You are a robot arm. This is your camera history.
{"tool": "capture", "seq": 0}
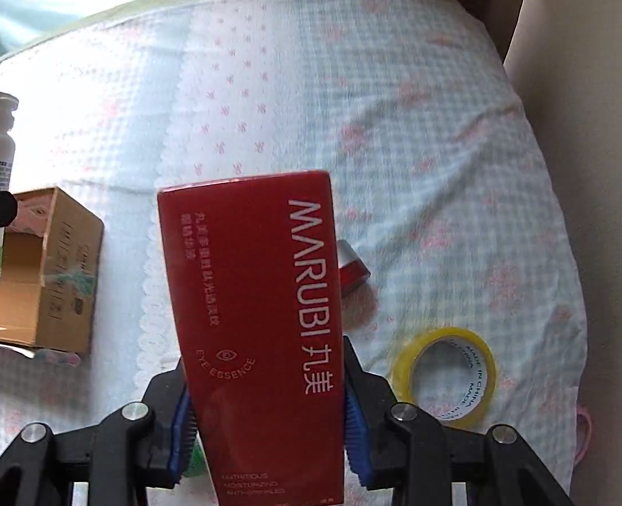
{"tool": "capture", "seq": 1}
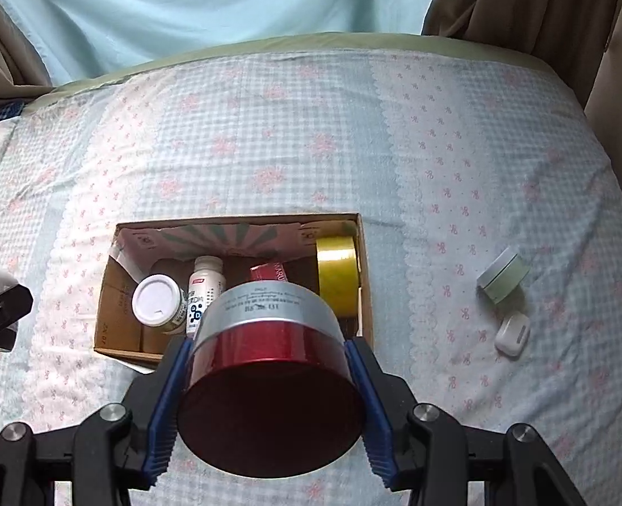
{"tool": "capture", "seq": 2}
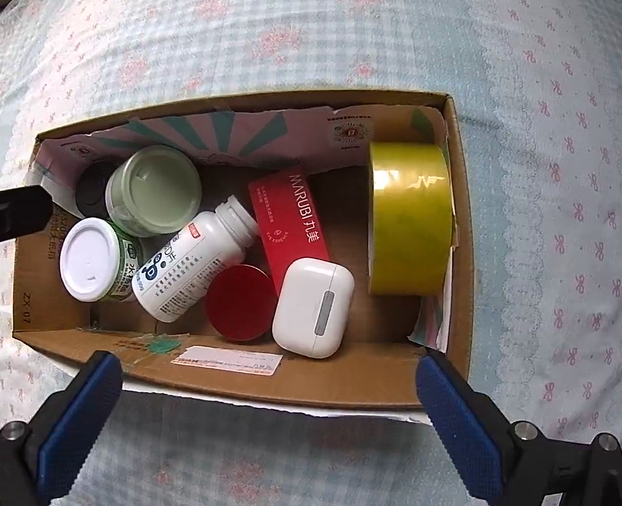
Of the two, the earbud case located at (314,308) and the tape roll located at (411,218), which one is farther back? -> earbud case
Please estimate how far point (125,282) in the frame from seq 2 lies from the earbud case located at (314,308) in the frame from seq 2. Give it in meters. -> 0.156
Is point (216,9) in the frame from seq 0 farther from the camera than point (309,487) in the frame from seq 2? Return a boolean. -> true
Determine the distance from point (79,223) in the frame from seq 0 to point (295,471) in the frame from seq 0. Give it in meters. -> 0.357
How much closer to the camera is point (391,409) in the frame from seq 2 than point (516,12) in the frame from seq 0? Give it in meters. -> 0.354
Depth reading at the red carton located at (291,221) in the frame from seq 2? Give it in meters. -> 0.232
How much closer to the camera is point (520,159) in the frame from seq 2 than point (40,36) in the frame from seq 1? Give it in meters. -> 0.494
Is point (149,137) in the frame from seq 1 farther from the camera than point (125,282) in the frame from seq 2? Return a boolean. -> true
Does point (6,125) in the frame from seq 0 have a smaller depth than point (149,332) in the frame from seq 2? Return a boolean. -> true
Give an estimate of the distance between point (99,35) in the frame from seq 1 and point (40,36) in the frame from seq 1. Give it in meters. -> 0.252
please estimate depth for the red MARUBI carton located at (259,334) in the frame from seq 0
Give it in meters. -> 0.082
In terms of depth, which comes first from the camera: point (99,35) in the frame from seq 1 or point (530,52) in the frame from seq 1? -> point (530,52) in the frame from seq 1
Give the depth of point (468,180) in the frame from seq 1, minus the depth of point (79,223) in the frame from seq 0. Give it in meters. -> 0.186
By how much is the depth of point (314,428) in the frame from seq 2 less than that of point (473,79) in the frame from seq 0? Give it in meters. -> 0.189
